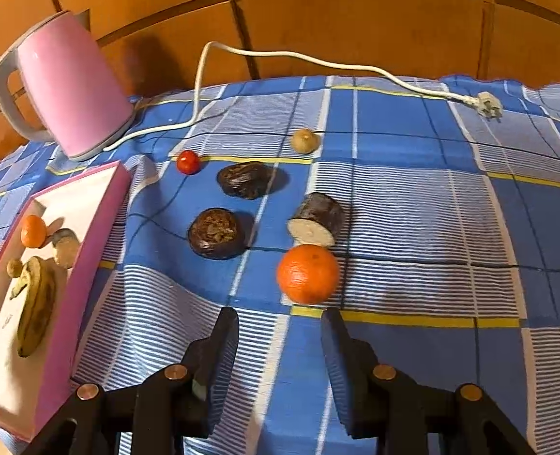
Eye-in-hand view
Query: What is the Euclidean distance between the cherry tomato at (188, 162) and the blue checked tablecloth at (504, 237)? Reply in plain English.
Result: About 0.304 meters.
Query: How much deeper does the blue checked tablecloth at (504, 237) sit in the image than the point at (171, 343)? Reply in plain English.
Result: 0.035 meters, approximately.
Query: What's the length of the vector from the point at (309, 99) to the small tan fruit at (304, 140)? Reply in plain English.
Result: About 0.116 meters apart.
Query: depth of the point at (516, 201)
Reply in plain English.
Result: 0.212 meters from the camera.
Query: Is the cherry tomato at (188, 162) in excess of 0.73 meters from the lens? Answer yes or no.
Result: no
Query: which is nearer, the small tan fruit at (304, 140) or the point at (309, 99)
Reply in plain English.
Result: The small tan fruit at (304, 140) is closer.
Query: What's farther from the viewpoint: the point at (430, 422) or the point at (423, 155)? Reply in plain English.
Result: My answer is the point at (423, 155).
